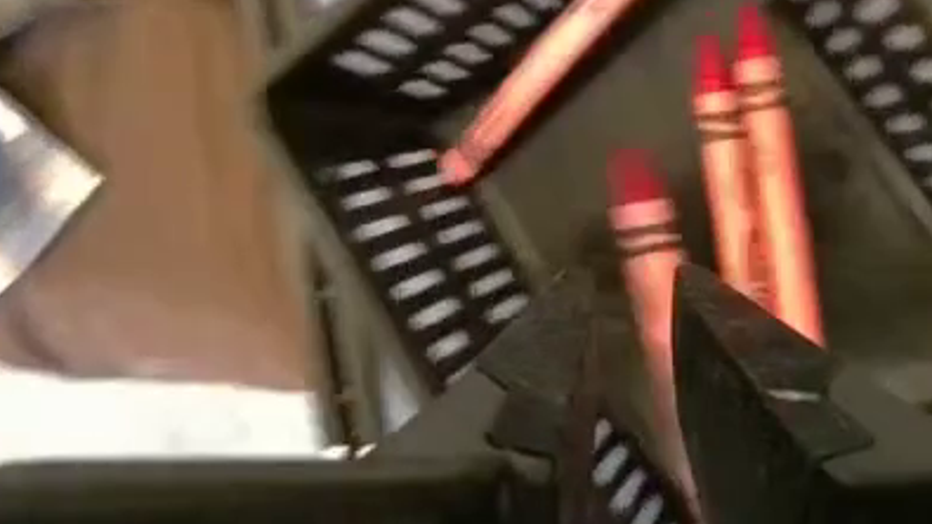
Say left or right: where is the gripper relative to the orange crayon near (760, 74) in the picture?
Left.
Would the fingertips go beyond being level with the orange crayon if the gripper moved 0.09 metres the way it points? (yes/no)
Yes.
